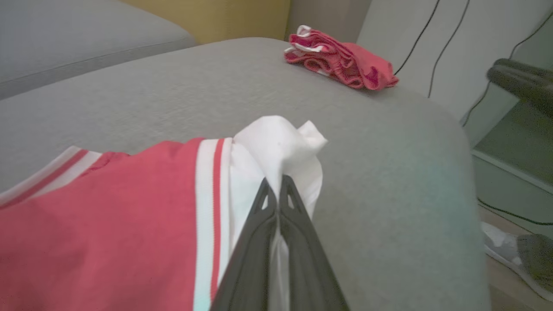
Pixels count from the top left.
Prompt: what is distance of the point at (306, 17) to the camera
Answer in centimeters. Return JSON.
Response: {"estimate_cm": 66.9}

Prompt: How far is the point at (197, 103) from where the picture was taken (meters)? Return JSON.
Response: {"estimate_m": 0.218}

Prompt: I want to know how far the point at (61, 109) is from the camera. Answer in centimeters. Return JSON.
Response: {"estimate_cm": 17.9}

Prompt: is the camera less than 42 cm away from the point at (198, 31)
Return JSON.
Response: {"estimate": false}

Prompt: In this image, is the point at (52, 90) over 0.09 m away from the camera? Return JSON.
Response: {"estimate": true}

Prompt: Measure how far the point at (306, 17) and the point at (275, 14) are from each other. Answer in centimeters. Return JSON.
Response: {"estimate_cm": 10.2}

